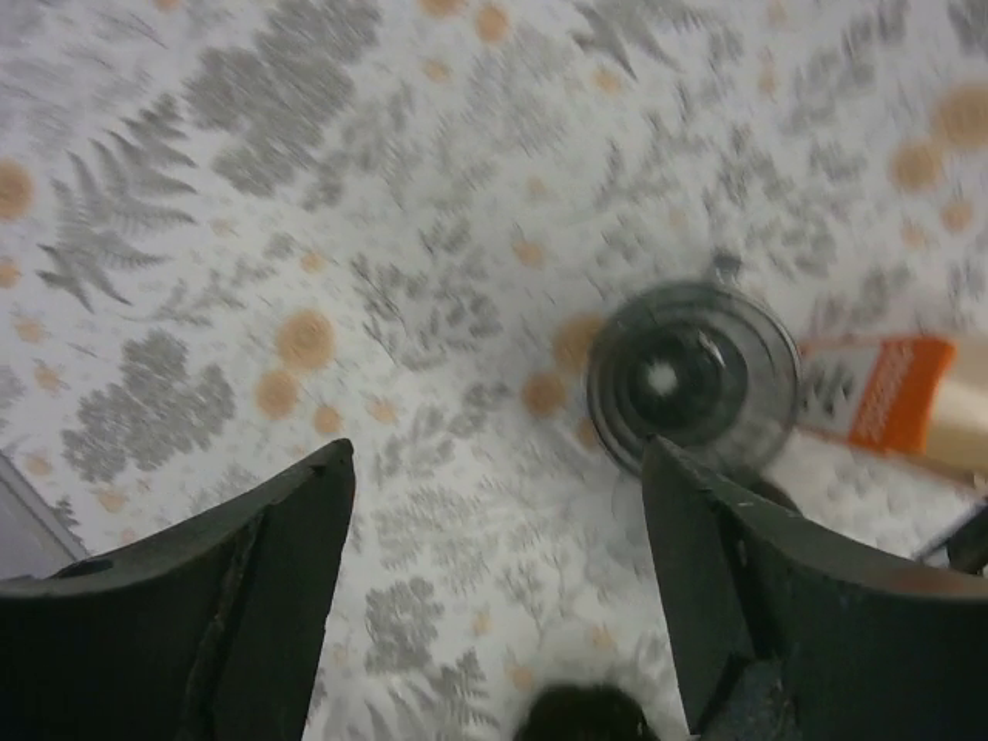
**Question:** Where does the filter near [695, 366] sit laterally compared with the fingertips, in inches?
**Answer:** right by 4.2 in

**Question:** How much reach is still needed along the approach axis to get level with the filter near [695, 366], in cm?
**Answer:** 13.2 cm

